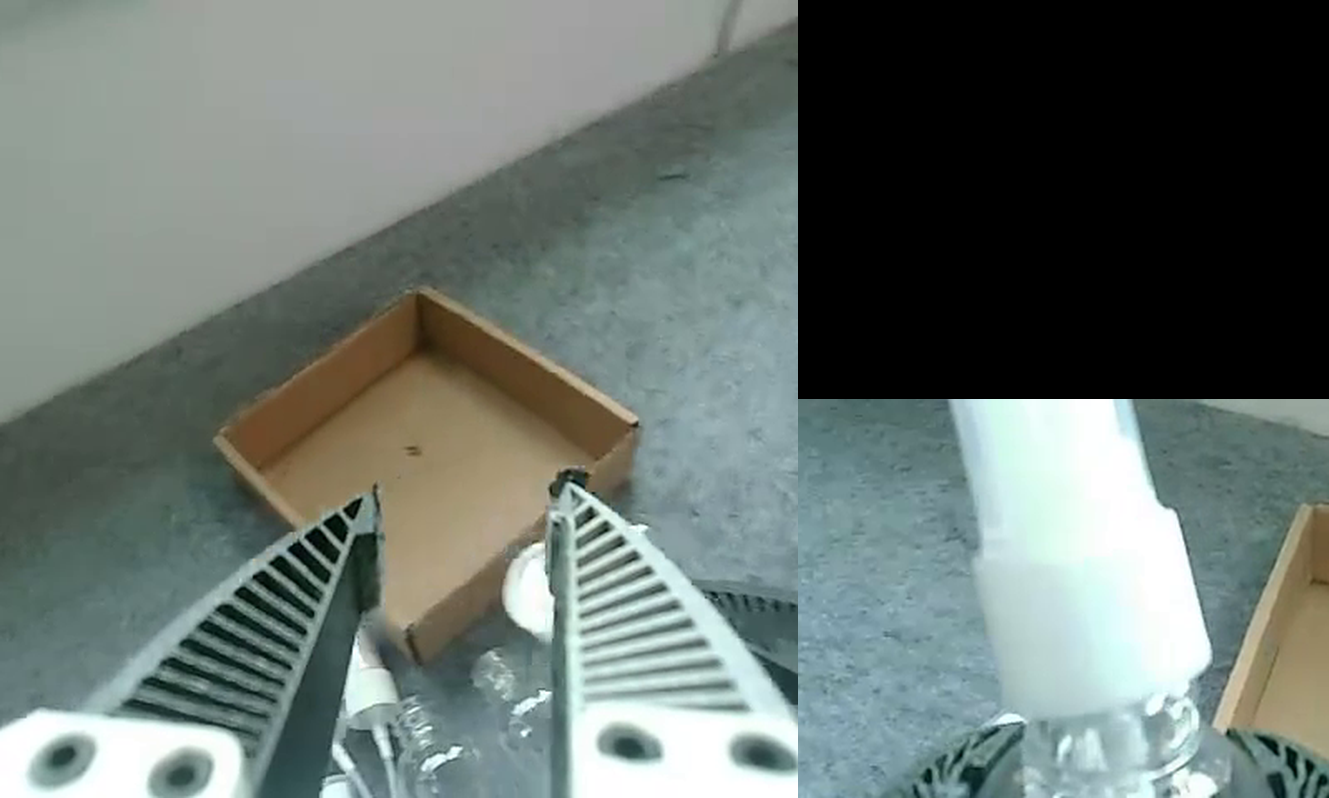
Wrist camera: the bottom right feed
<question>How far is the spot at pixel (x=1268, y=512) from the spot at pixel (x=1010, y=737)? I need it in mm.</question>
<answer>roughly 328 mm</answer>
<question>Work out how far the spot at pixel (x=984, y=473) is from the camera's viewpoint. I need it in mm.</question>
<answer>roughly 87 mm</answer>
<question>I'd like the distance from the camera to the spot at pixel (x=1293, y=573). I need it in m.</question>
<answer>roughly 0.322 m</answer>
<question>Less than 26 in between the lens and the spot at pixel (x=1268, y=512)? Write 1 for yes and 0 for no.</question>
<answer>1</answer>
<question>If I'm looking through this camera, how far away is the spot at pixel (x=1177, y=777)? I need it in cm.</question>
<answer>roughly 9.3 cm</answer>
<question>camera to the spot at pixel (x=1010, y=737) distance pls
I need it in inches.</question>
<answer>roughly 4.3 in</answer>
